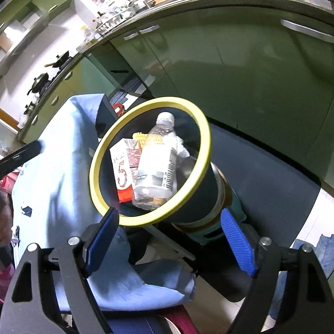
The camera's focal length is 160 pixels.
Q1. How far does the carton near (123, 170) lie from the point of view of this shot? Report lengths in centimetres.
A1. 27.7 cm

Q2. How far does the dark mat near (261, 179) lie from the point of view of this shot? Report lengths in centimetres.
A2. 77.2 cm

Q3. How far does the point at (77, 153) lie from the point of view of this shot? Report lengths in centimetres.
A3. 29.3 cm

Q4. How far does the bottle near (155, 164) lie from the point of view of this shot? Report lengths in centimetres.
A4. 24.8 cm

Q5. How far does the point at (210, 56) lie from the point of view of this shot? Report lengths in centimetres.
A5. 49.4 cm

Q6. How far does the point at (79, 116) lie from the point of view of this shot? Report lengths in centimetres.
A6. 38.6 cm

